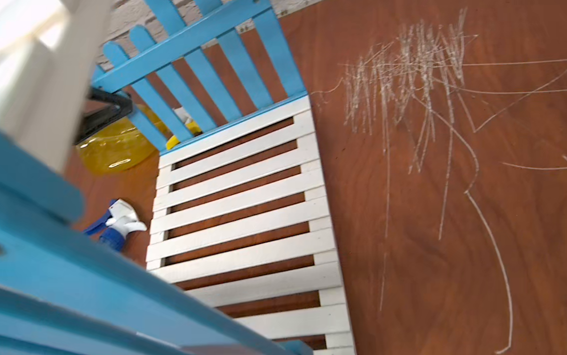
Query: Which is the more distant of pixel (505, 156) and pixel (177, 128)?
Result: Pixel (177, 128)
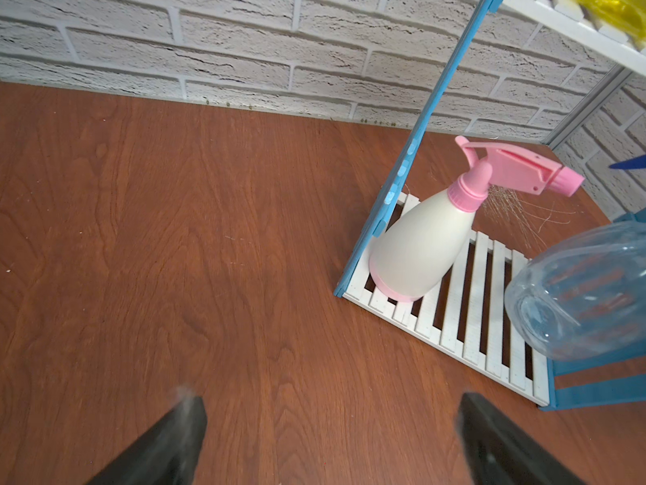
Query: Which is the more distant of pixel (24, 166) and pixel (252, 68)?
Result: Pixel (252, 68)
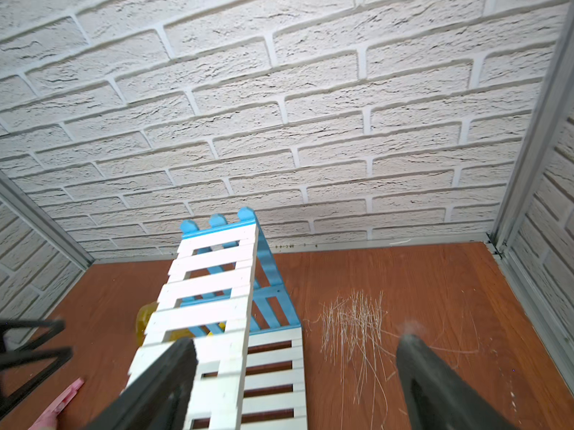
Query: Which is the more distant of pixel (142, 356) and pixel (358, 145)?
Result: Pixel (358, 145)
